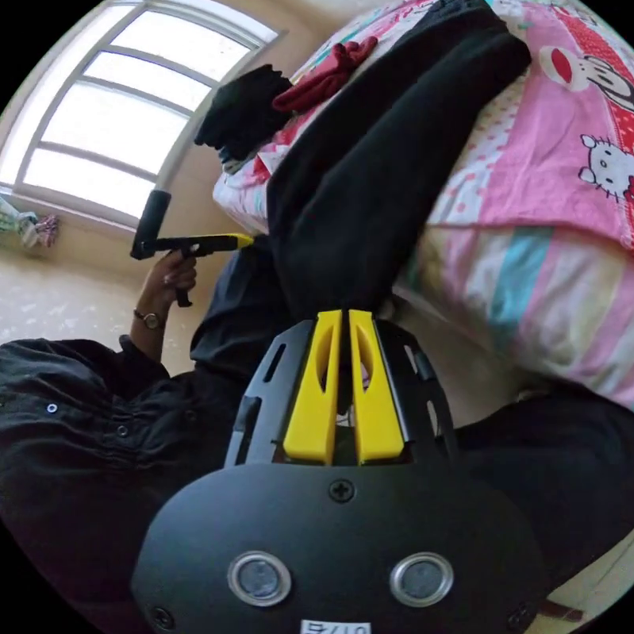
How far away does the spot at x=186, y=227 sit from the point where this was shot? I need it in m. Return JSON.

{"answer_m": 1.266}

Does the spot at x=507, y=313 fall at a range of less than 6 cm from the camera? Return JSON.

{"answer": false}

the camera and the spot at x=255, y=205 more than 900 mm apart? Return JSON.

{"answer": false}

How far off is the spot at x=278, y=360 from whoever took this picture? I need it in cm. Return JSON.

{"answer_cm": 9.4}

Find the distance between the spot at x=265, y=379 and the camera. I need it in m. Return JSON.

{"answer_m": 0.084}

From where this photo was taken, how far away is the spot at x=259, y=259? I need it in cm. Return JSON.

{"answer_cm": 39.0}

